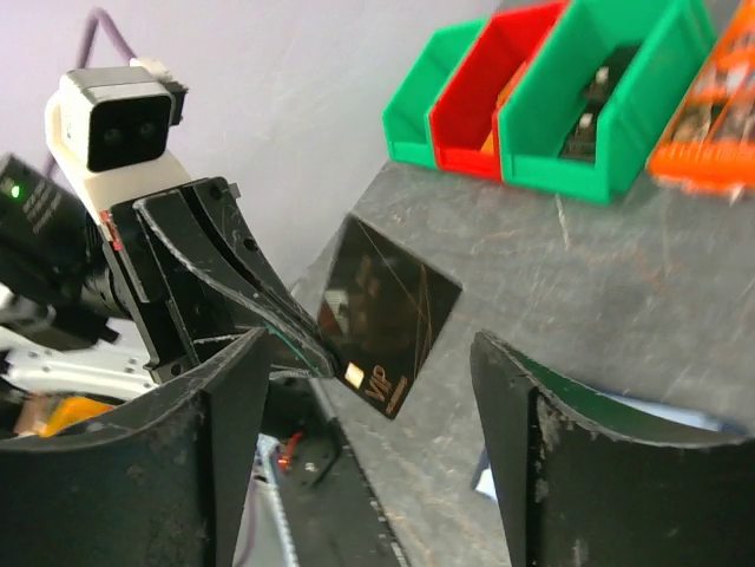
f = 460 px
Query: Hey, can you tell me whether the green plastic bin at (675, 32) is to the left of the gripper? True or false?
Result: False
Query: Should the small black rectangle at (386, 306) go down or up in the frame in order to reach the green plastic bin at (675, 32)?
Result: Up
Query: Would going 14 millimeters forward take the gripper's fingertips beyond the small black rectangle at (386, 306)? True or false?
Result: False
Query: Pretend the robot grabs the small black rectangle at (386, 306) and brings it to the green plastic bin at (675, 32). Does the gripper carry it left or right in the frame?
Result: Right
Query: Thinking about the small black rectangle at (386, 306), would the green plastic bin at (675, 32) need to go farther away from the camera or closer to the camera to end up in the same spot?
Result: Closer
